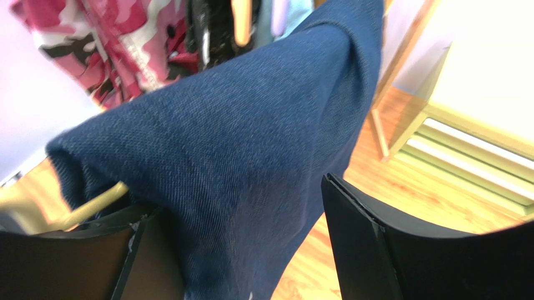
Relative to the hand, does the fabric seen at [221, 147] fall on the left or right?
left

